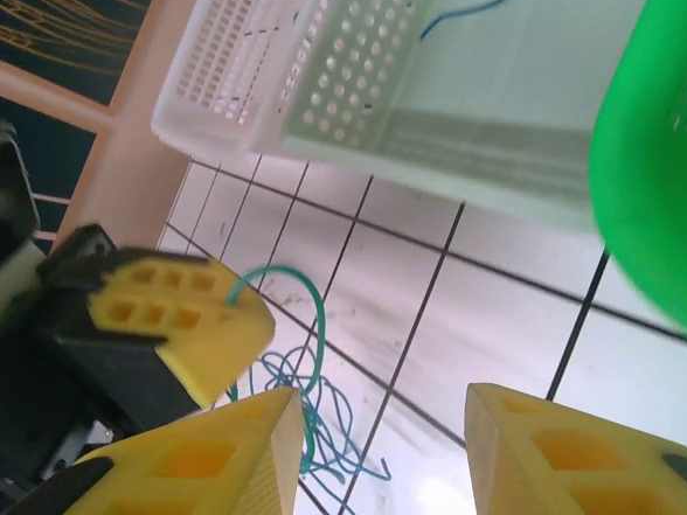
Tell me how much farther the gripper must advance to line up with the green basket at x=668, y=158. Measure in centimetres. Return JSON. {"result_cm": 8.3}
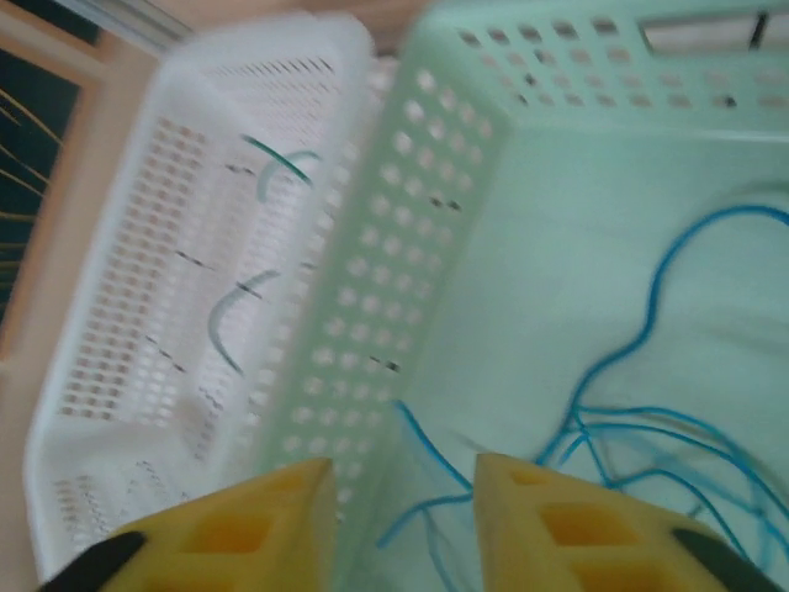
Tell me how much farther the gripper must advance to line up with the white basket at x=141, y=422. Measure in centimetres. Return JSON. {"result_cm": 25.6}
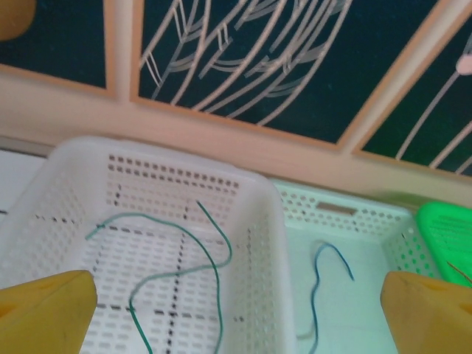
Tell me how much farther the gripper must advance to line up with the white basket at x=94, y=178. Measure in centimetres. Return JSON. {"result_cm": 25.0}
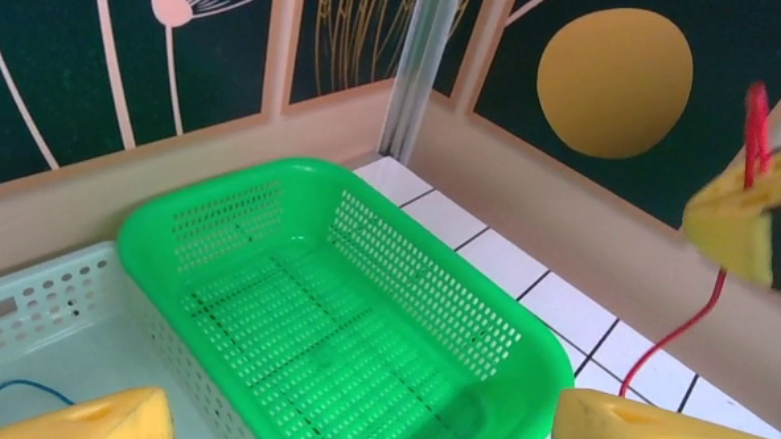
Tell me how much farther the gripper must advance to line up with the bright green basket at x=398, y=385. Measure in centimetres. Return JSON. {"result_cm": 31.1}
